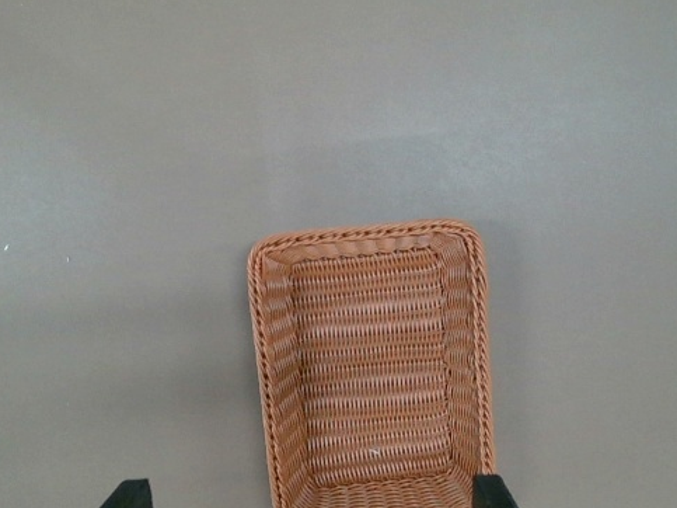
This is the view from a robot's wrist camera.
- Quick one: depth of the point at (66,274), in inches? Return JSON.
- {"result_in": 25.2}
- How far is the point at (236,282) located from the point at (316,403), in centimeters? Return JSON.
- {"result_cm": 16.9}
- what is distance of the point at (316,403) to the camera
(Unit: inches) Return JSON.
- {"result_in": 24.8}
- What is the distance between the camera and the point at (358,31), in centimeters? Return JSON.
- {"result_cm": 59.9}
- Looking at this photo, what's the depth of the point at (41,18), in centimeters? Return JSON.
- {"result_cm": 62.0}
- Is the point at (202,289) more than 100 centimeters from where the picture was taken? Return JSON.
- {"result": false}
